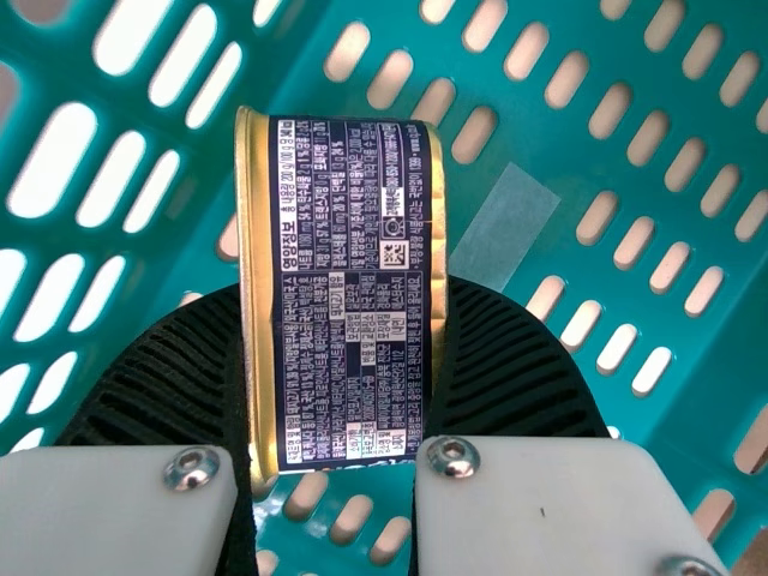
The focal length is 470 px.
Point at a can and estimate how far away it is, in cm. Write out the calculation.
Position in the image: (349, 409)
Opposite edges: (337, 119), (351, 465)
Apparent size = sqrt((351 - 337)^2 + (465 - 119)^2) = 346 px
Actual size ≈ 8.0 cm
Distance = focal length * actual size / apparent size = 470 * 8.0 / 346 = 10.9 cm
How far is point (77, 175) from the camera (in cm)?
10.2
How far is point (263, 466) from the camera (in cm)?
10.7
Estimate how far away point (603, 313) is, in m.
0.183
